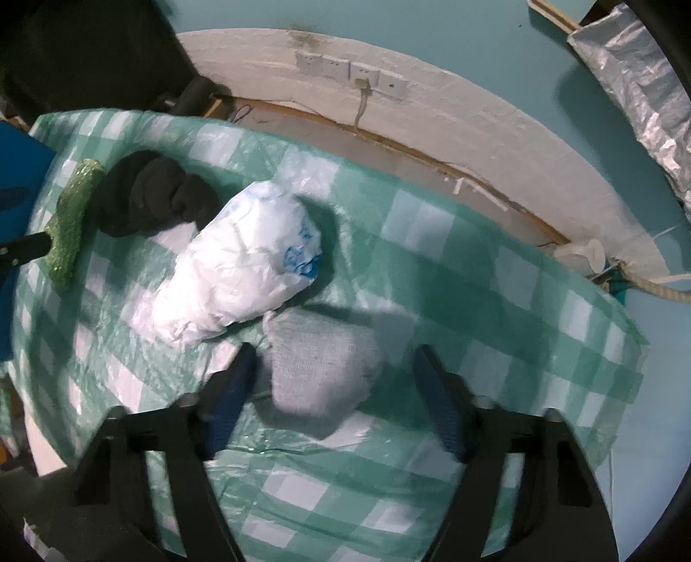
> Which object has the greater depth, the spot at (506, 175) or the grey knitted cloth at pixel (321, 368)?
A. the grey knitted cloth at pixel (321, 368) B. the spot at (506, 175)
B. the spot at (506, 175)
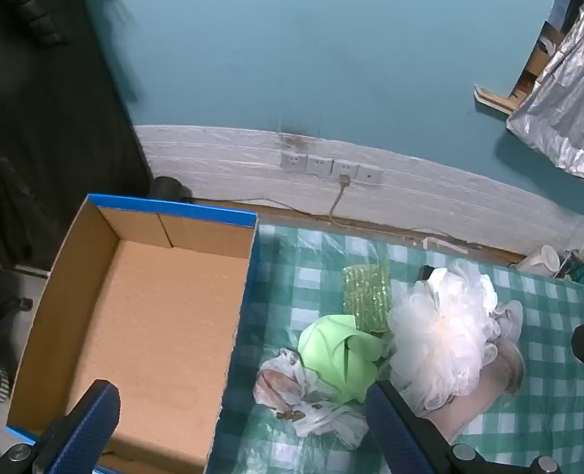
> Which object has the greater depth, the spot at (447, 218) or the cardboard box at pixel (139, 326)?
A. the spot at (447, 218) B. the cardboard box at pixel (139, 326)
A. the spot at (447, 218)
